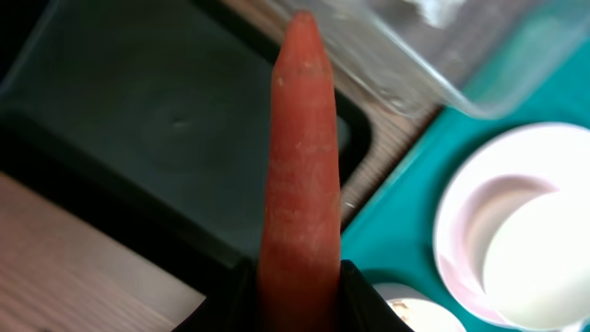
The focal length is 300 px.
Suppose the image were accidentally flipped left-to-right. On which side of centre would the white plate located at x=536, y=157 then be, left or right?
left
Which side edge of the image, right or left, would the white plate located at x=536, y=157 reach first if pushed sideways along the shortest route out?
right
